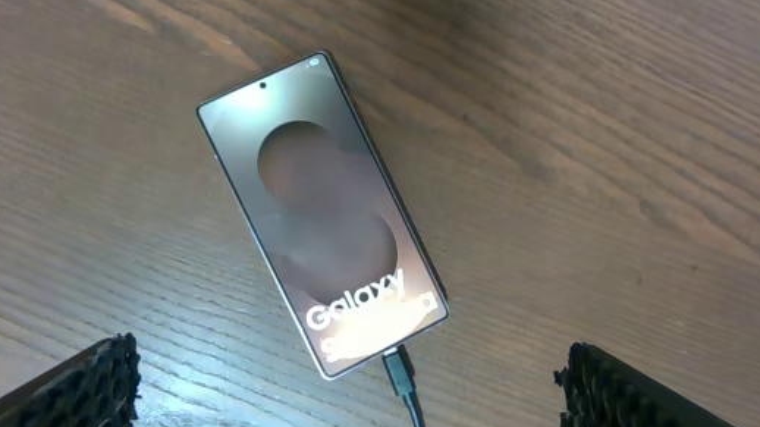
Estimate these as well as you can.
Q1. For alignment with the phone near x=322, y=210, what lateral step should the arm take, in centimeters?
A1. left by 2.1 cm

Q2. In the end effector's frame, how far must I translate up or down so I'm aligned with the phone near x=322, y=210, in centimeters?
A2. down by 4.5 cm

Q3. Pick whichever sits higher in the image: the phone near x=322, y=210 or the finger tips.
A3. the phone near x=322, y=210

